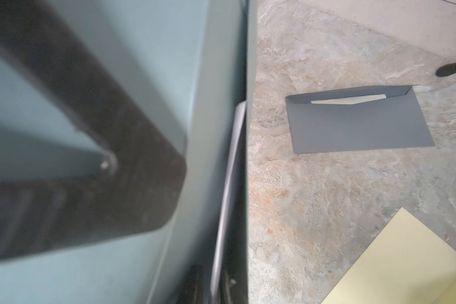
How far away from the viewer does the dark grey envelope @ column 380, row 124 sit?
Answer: 32.6 cm
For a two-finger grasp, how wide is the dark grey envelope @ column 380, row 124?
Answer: 11.3 cm
